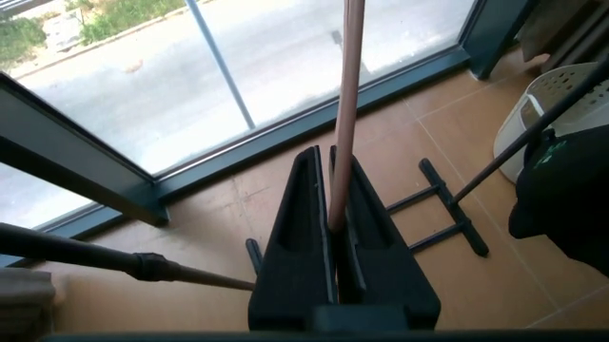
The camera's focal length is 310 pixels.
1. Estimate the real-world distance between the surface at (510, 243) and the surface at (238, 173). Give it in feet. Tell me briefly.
Roughly 3.7 ft in a straight line.
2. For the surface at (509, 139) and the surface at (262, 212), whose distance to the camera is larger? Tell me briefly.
The surface at (262, 212) is the farther one.
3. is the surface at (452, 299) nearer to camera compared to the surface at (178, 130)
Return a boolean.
true
